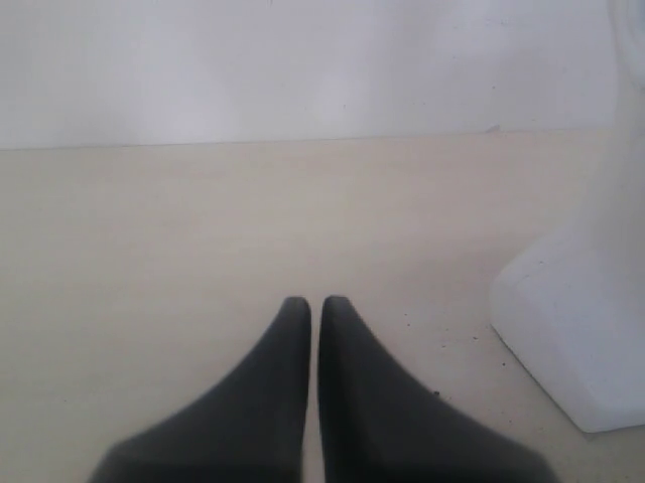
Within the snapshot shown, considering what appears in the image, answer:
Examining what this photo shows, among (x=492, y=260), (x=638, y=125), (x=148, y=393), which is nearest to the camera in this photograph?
(x=638, y=125)

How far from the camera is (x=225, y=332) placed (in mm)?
309

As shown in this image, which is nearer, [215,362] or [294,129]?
[215,362]

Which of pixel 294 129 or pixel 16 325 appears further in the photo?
pixel 294 129

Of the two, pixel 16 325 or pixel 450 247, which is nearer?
pixel 16 325

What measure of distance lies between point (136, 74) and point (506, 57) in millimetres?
437

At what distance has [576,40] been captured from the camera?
0.605 metres

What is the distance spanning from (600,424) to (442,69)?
18.10 inches

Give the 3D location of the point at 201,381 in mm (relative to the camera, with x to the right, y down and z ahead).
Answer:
(-66, 89, 276)

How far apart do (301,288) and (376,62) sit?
0.348 m

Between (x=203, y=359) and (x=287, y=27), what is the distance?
0.404m

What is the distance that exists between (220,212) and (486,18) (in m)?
0.385

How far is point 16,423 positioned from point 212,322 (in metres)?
0.113

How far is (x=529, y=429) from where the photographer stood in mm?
249

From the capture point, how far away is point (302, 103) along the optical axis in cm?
60.7

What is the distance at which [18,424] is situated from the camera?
25.3cm

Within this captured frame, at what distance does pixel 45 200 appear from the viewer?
0.472 metres

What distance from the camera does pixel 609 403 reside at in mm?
243

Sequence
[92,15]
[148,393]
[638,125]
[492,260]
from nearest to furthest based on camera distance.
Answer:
[638,125]
[148,393]
[492,260]
[92,15]

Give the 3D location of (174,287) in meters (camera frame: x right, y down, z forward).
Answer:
(-0.103, 0.047, 0.351)

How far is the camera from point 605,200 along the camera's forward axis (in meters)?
0.245

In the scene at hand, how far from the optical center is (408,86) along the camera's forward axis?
0.612 metres

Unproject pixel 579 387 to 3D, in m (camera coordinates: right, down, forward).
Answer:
(0.131, 0.085, 0.253)
